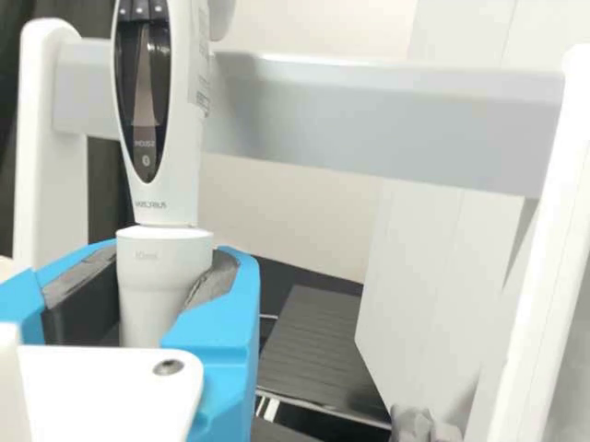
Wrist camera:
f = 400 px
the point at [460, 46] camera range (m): 0.320
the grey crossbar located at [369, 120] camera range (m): 0.181
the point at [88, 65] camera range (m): 0.219
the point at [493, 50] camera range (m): 0.281
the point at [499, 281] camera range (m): 0.261
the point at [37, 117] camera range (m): 0.224
